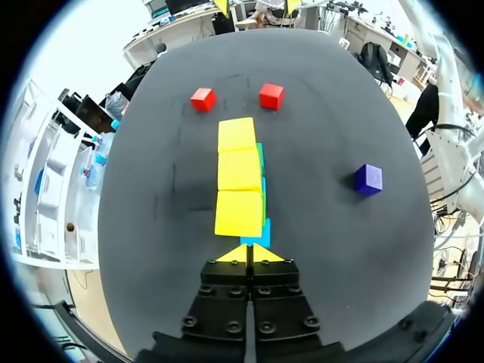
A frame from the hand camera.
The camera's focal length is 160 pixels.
Query: Measure the width of the yellow cube @ (239, 208) from the image.
Result: I'd estimate 3.1 centimetres.
Query: Is the yellow cube @ (239, 208) farther from the camera than the red cube @ (271, 94), or is it the other way around?
Result: The red cube.
Query: How far from the camera would you say the purple cube @ (368, 174) is?
Result: Somewhere near 15.9 centimetres.
